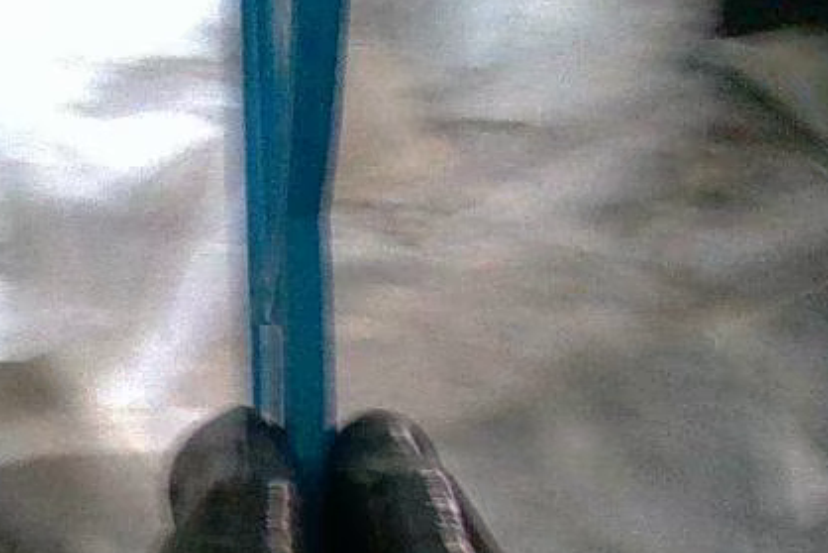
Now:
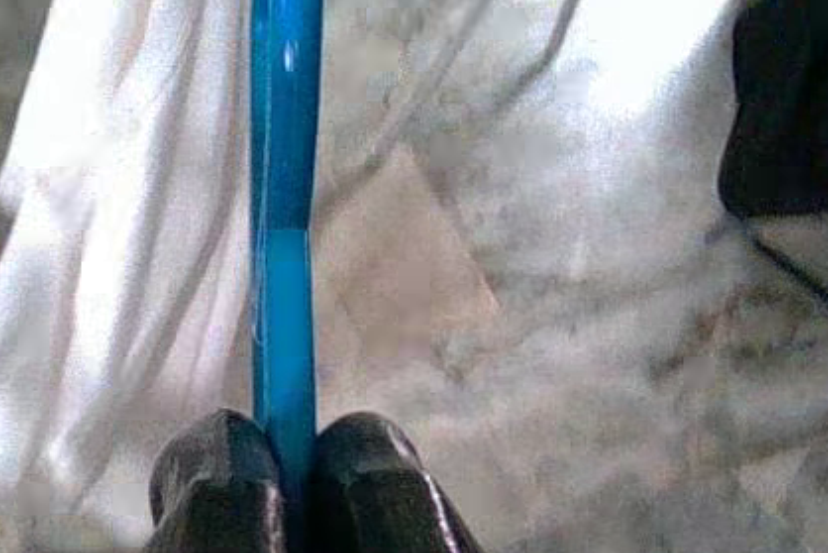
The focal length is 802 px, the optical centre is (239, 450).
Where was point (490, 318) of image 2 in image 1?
[445, 174]
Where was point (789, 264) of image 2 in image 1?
[758, 91]
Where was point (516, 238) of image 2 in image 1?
[468, 78]
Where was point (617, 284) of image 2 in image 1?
[579, 126]
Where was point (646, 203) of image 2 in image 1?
[610, 30]
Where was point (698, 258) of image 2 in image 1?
[665, 93]
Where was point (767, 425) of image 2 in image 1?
[736, 276]
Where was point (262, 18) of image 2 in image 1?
moved
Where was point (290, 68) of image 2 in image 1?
moved
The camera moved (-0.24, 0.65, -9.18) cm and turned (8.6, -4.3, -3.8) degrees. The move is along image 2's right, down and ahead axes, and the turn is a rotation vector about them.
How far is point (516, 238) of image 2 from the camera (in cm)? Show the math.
In image 1: (468, 78)
Lens distortion: small
Corrected for the turn = (468, 78) rotated by (-8.6, 4.3, 3.8) degrees = (540, 226)
Shift in x = 540 − 516 = 24 px
Pixels from centre = 540 − 239 = 301 px
Depth = (focal length × move right − pixels from centre × move ahead) / shift = (802 × (-0.24) − 301 × (-9.18)) / 24 = (-192.48 − (-2763.18)) / 24 = 2570.7 / 24 = 107.1 cm
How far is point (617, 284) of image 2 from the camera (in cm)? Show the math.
In image 1: (579, 126)
Lens distortion: small
Corrected for the turn = (579, 126) rotated by (-8.6, 4.3, 3.8) degrees = (652, 275)
Shift in x = 652 − 617 = 35 px
Pixels from centre = 652 − 239 = 413 px
Depth = (focal length × move right − pixels from centre × move ahead) / shift = (802 × (-0.24) − 413 × (-9.18)) / 35 = (-192.48 − (-3791.34)) / 35 = 3598.86 / 35 = 102.8 cm
